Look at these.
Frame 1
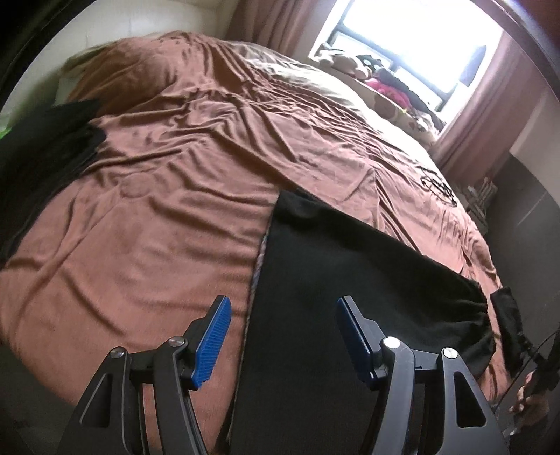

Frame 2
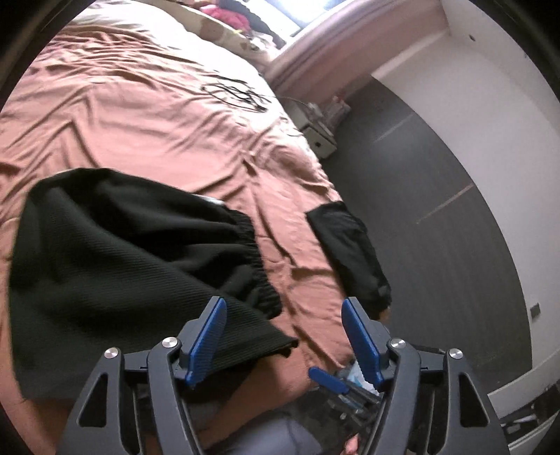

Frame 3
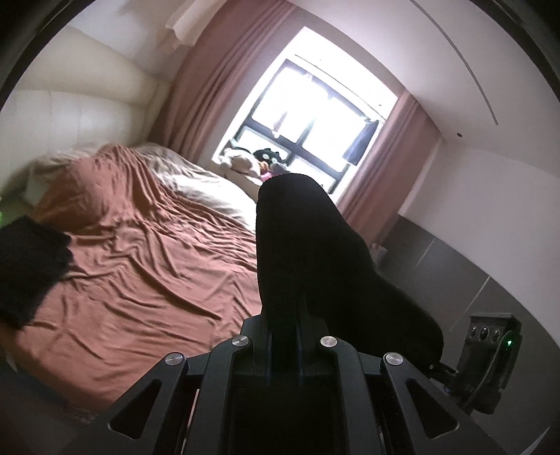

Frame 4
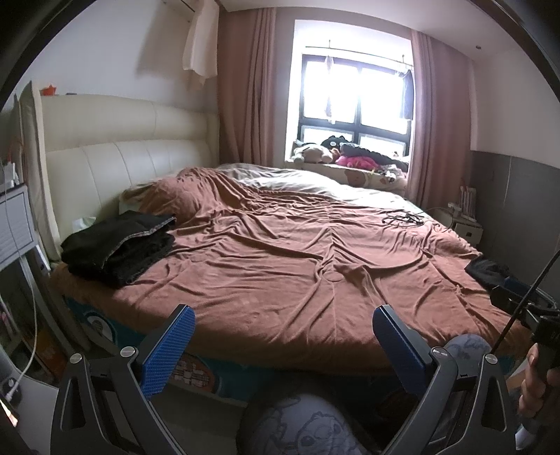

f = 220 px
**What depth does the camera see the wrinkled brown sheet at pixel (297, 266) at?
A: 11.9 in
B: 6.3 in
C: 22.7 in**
C

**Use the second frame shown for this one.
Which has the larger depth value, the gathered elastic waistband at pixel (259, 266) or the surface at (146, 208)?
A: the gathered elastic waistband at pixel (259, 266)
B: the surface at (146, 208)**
A

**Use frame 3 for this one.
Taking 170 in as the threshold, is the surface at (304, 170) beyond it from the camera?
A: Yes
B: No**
B

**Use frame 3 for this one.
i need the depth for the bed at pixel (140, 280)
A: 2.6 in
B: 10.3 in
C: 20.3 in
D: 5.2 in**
C

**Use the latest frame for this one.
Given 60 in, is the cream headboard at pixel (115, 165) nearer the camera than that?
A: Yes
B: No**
A

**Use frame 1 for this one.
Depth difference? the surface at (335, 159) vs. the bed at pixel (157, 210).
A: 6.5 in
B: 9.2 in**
B

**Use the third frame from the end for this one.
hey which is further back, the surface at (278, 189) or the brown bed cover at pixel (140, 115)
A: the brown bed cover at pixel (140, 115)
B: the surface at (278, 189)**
B

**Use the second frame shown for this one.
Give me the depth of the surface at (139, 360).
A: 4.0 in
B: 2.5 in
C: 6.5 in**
B

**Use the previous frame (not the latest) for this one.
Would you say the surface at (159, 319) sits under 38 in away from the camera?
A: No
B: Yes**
B

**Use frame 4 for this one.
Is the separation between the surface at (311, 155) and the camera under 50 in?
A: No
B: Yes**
A

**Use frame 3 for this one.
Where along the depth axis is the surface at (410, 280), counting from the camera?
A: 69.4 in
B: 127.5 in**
A

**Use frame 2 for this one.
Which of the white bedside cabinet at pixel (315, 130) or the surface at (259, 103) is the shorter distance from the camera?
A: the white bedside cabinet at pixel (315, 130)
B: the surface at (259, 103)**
B

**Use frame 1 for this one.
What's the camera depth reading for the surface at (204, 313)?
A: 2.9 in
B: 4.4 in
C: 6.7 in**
C

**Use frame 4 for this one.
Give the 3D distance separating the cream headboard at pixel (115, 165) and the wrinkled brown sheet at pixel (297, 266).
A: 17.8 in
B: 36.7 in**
B

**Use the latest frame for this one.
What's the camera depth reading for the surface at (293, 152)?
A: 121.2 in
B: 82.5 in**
B

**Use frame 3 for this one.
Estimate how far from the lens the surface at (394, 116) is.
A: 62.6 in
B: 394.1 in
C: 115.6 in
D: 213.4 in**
A

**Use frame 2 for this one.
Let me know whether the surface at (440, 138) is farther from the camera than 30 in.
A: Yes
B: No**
A

